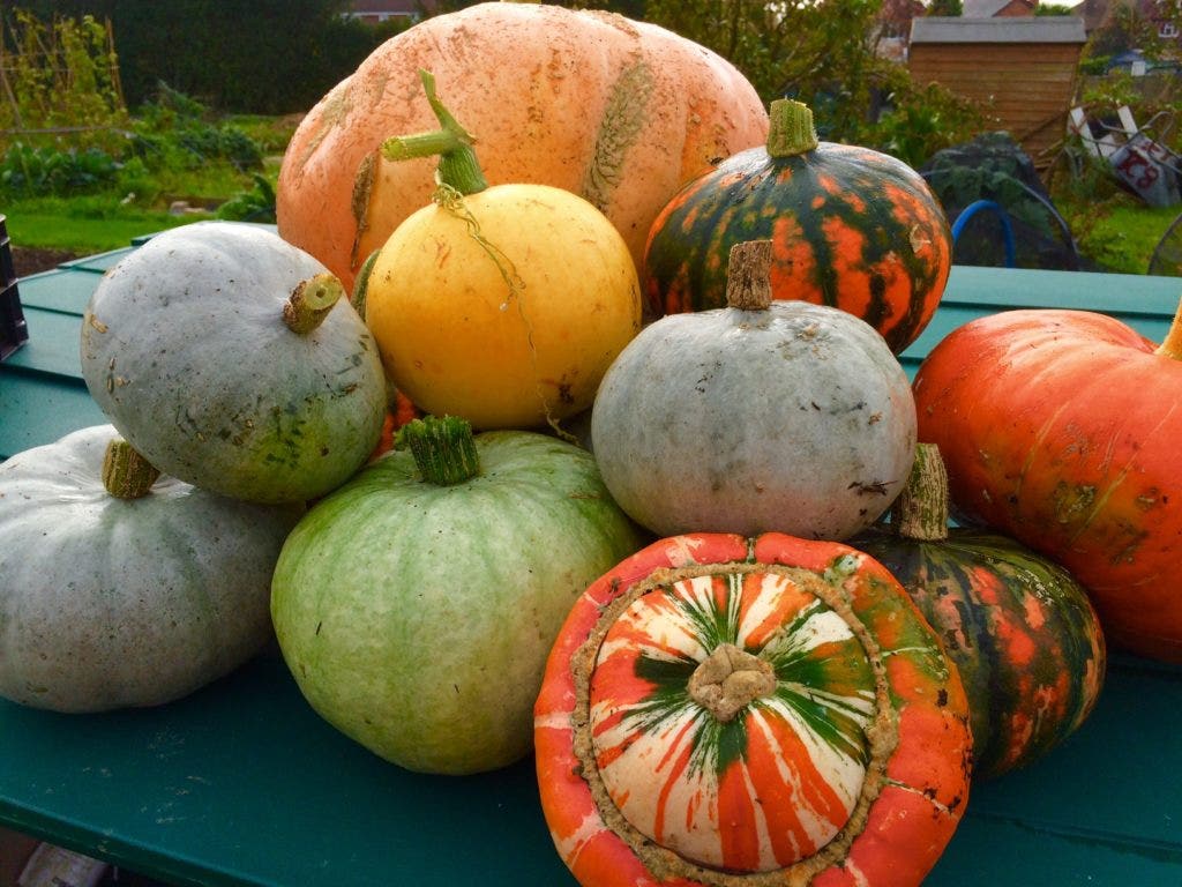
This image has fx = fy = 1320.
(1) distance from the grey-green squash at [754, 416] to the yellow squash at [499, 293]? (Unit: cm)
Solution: about 19.6 cm
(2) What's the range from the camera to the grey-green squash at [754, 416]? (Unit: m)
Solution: about 0.741 m
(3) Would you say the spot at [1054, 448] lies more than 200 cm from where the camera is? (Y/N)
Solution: N
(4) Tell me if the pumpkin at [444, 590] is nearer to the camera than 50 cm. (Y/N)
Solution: N
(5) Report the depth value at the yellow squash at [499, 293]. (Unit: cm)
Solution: about 83.8 cm
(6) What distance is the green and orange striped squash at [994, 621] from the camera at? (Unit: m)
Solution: about 0.762 m
